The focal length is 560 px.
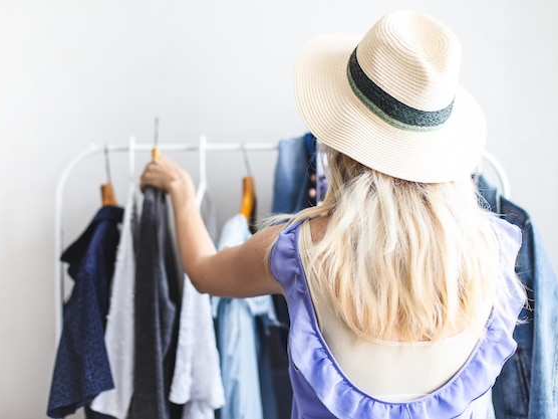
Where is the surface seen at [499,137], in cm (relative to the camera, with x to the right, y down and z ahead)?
(66, -22, 169)

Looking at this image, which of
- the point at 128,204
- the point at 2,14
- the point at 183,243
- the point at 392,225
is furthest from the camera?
the point at 2,14

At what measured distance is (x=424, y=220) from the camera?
0.80m

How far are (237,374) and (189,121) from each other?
77cm

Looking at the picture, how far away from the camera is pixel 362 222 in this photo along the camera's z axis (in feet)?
2.62

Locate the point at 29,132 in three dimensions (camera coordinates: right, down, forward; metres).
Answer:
(-0.74, -0.23, 1.66)

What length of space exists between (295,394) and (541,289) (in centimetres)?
62

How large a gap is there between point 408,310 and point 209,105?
1061 millimetres

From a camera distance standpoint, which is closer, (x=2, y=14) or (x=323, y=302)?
(x=323, y=302)

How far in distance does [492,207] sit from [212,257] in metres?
0.72

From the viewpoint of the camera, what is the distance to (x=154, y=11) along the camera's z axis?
5.40 ft

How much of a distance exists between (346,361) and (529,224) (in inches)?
24.4

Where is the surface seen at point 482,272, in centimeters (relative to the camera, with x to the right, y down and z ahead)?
(30, 9, 82)

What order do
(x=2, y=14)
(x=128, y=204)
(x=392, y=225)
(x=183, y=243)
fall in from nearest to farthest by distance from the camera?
(x=392, y=225) → (x=183, y=243) → (x=128, y=204) → (x=2, y=14)

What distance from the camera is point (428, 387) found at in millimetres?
858

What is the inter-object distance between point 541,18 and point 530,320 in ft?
3.04

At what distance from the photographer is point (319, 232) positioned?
0.85m

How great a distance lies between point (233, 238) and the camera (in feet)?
4.34

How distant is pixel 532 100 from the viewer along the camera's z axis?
167 cm

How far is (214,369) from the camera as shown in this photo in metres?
1.25

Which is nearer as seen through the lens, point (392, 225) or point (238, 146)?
point (392, 225)

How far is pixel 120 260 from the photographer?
4.28 feet

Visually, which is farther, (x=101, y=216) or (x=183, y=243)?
(x=101, y=216)
